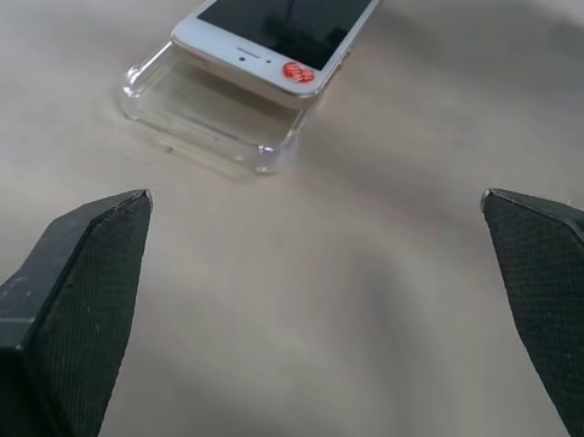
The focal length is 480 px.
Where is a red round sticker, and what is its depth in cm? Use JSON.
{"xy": [296, 72], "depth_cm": 15.6}
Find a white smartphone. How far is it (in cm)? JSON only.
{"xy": [278, 40], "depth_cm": 16.6}
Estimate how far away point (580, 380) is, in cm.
6.8
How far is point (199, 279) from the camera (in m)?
0.116
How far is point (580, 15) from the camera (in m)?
0.253
